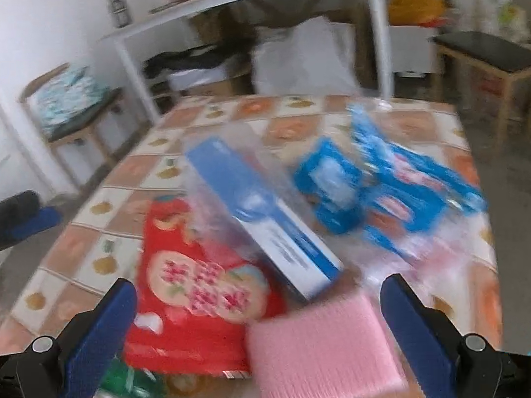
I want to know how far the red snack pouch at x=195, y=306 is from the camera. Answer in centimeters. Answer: 24.0 centimeters
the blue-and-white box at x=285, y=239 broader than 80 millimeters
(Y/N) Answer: N
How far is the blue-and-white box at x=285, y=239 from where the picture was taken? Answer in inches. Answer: 10.7 inches
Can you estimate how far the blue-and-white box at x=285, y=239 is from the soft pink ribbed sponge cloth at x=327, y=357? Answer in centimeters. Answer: 11.3 centimeters
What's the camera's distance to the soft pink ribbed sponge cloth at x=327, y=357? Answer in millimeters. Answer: 192 millimeters
